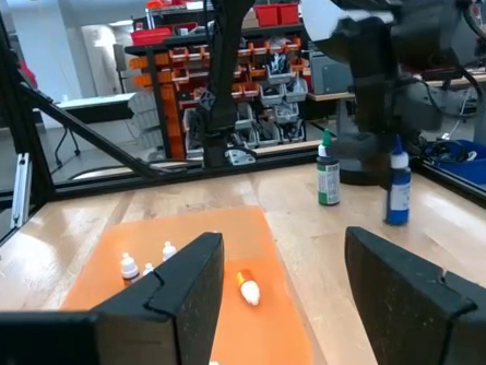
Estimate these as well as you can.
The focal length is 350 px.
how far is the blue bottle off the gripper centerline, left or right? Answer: For the blue bottle: 184mm to the right.
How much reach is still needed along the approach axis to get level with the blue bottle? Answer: 341mm more.
